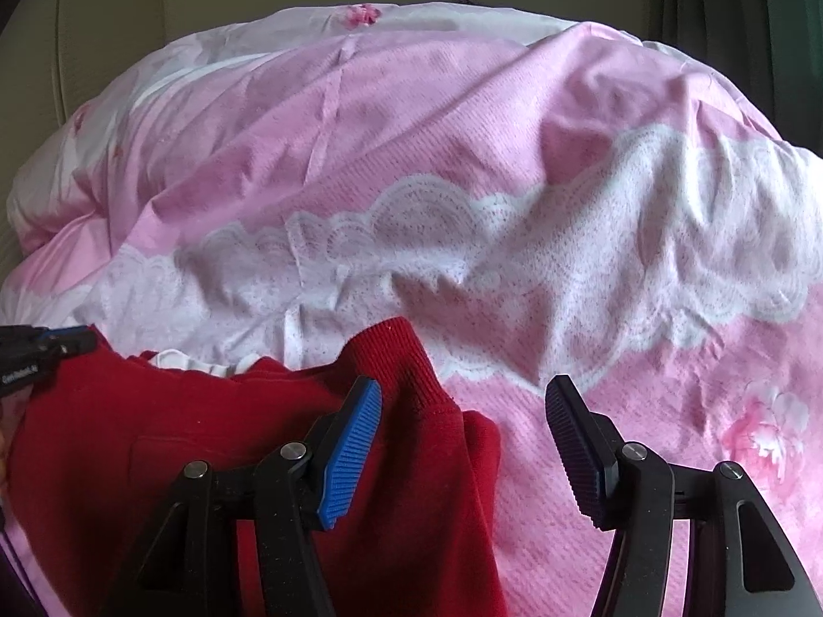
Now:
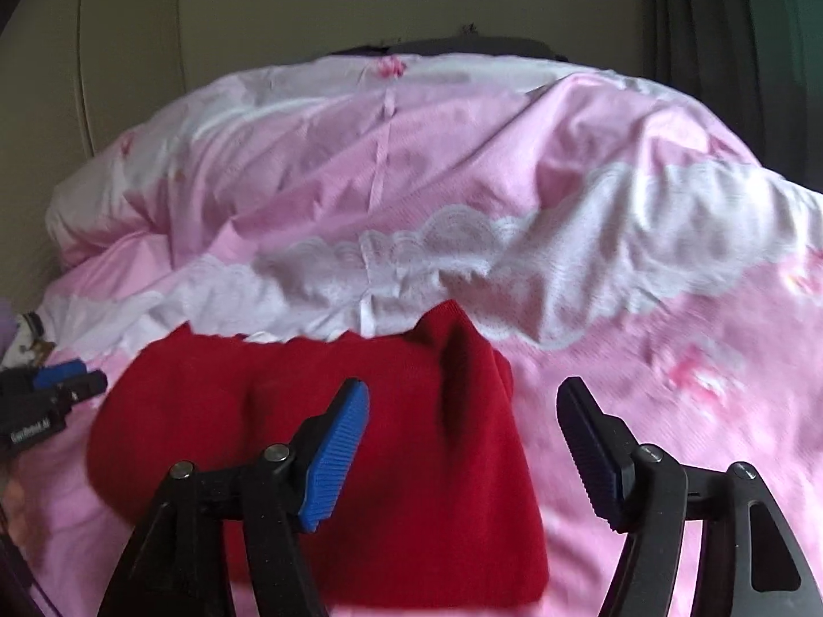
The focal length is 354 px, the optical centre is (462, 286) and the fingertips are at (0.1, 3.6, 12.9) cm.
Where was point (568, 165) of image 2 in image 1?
[586, 124]
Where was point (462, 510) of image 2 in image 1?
out of view
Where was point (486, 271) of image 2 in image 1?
[462, 277]
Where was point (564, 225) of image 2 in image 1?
[586, 210]
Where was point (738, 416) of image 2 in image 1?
[793, 488]
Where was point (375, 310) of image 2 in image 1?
[304, 326]
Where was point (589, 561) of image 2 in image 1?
out of view
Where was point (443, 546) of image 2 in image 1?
out of view
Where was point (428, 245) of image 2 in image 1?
[380, 233]
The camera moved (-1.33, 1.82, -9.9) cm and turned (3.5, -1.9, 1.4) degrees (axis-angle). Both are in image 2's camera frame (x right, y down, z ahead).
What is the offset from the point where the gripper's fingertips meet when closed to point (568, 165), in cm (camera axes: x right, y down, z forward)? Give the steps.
In image 1: (586, 124)
Lens distortion: too large to triangulate
Estimated depth ≈ 30.5 cm
Right of the camera ≈ 9.9 cm
Down from the camera ≈ -11.3 cm
From the fingertips = (right, down, depth) − fingertips = (9.9, -11.3, 30.5) − (0.1, 3.6, 12.9) = (9.8, -14.9, 17.6) cm
Between the fingers? no
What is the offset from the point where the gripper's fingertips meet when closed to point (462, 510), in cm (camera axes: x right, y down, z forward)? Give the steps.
In image 1: out of view, so can't triangulate
Estimated depth ≈ 15.8 cm
Right of the camera ≈ 0.0 cm
Down from the camera ≈ 11.7 cm
From the fingertips = (right, down, depth) − fingertips = (0.0, 11.7, 15.8) − (0.1, 3.6, 12.9) = (-0.1, 8.1, 2.9) cm
Between the fingers? no
